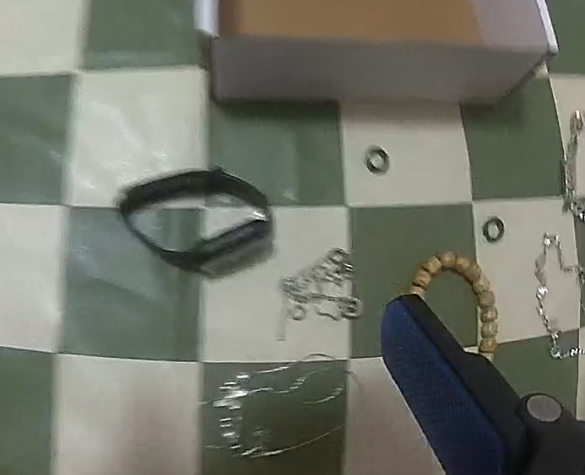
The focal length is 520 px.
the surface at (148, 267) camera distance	26.4cm.
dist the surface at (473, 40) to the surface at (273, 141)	15.1cm.
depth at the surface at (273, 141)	28.1cm.
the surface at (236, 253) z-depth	26.9cm.
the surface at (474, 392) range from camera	8.7cm.
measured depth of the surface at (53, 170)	26.3cm.
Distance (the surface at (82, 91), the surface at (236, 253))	12.9cm.
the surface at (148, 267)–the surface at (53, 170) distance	7.7cm.
